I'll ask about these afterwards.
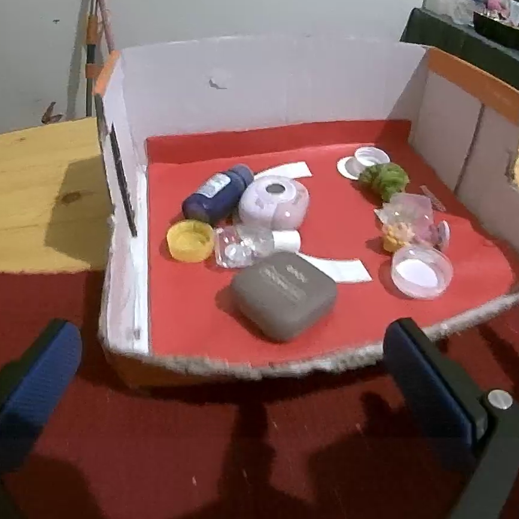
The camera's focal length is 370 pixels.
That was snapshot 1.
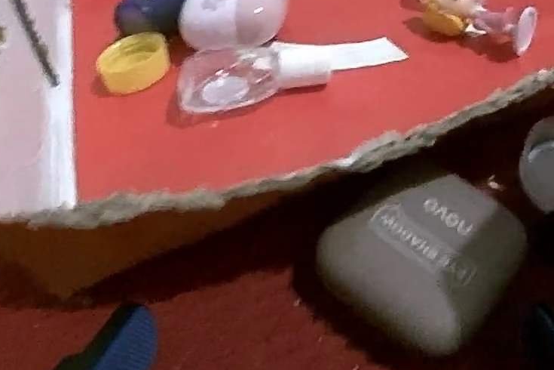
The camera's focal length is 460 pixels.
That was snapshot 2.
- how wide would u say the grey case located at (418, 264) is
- About 1.7 inches across.
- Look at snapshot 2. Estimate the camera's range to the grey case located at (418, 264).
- Its depth is about 4.4 inches.
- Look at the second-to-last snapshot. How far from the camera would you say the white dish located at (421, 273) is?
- About 8.1 inches from the camera.
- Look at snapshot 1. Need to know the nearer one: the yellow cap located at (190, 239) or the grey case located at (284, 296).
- The grey case is nearer the lens.
